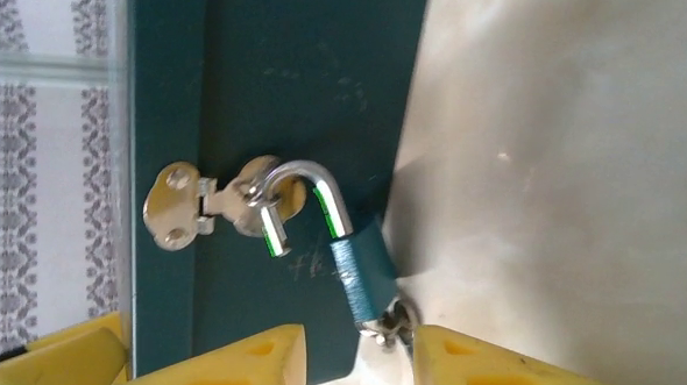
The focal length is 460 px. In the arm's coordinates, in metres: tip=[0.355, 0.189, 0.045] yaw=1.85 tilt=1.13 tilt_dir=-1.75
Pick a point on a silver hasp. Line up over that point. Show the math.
Silver hasp: pixel (177, 205)
Going straight down, the gripper lands at: (490, 317)
Offset right in the image ≈ -0.037 m
Offset up in the image ≈ 0.027 m
Image right, in the arm's axes = (cos(yaw), sin(yaw)) = (cos(1.85), sin(1.85)) = (-0.276, 0.961)
Image up, in the arm's axes = (-sin(yaw), cos(yaw)) = (-0.961, -0.276)
Move = offset right * image right + offset up * image up = -0.037 * (-0.276, 0.961) + 0.027 * (-0.961, -0.276) = (-0.016, -0.043) m
Target = tip + move = (0.355, 0.189) + (-0.016, -0.043) = (0.339, 0.146) m
Distance to move = sqrt((-0.016)^2 + (-0.043)^2) = 0.046 m
Lined up before moving (within 0.02 m)? 0.046 >= 0.02, so no
